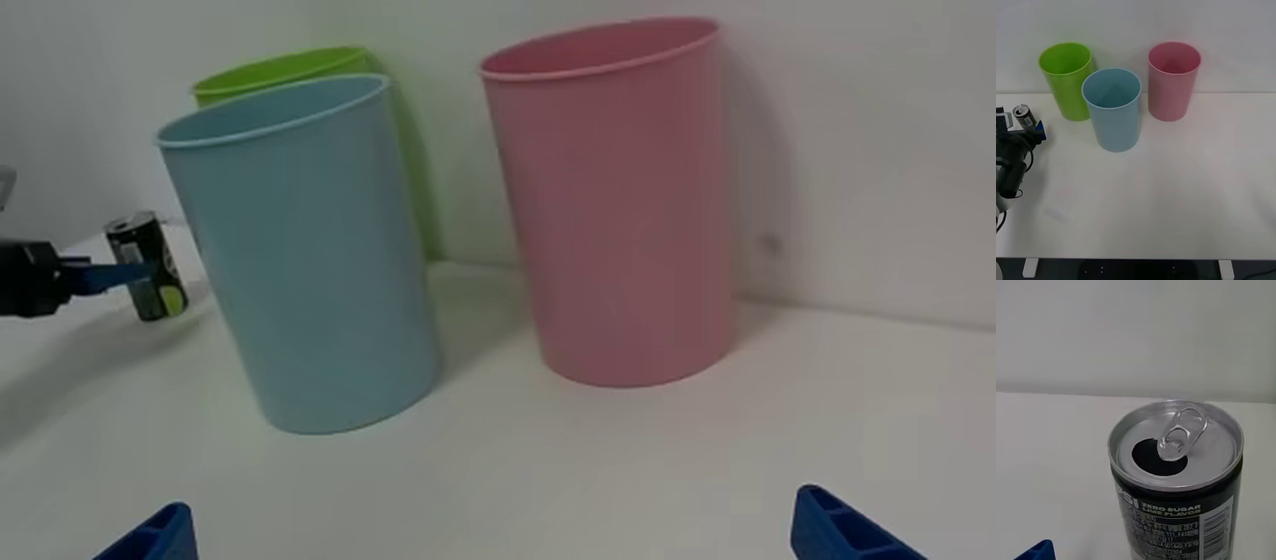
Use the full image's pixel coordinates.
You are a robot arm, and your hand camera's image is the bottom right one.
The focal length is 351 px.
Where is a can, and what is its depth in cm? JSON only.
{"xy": [1177, 509], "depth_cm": 12.2}
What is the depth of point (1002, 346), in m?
0.34
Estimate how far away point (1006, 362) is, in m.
0.35
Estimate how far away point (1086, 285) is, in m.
0.29
